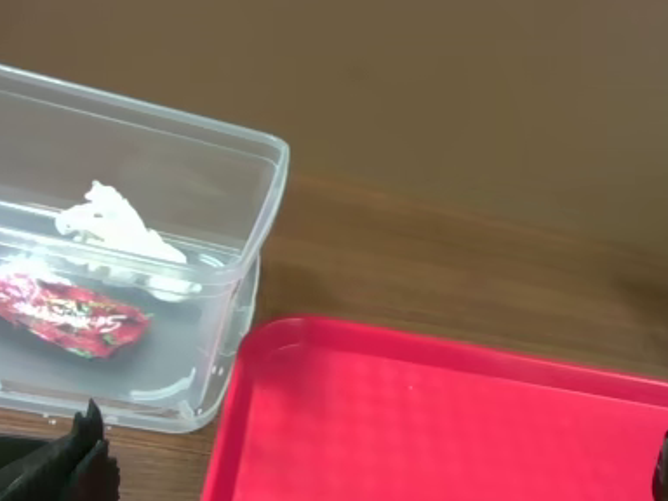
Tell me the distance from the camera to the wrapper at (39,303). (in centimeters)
From where the picture was taken, the wrapper at (39,303) is about 29.0 centimeters away.
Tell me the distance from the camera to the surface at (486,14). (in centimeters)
From where the picture was taken, the surface at (486,14) is about 53.5 centimeters away.
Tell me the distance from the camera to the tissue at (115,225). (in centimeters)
From where the picture was taken, the tissue at (115,225) is about 37.1 centimeters away.
